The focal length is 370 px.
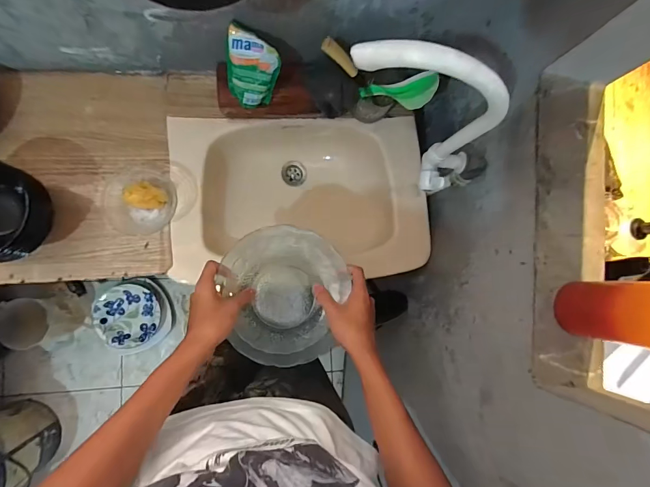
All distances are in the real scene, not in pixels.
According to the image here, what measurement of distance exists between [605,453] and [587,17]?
0.454 m

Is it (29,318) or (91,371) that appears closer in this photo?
(29,318)

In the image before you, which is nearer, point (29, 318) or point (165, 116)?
point (165, 116)

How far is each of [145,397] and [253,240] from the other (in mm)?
275

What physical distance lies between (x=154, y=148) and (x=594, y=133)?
717 mm

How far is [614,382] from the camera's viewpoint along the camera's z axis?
0.827m

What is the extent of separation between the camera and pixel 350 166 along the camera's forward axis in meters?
0.856

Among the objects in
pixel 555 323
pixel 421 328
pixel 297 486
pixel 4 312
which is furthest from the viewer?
pixel 4 312

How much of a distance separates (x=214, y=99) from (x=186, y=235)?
27.1cm

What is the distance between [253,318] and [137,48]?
502 mm

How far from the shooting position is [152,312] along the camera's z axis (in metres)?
1.382

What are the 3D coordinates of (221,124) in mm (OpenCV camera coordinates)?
(-208, -240, 736)

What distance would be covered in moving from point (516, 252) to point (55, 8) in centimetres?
74.5

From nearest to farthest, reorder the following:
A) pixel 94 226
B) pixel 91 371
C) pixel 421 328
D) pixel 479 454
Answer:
pixel 479 454, pixel 94 226, pixel 421 328, pixel 91 371

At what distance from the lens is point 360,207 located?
88.1 centimetres

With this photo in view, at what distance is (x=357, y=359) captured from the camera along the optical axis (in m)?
0.532

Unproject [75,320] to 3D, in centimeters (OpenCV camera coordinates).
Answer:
(-92.6, 28.4, 135.3)

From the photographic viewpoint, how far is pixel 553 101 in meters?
0.482

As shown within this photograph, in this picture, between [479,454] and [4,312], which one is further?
[4,312]

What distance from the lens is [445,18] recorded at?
607mm

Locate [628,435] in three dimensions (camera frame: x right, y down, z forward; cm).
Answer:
(26.8, 16.9, 32.2)

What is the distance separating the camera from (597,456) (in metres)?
0.345

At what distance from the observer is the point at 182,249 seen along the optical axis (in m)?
0.696
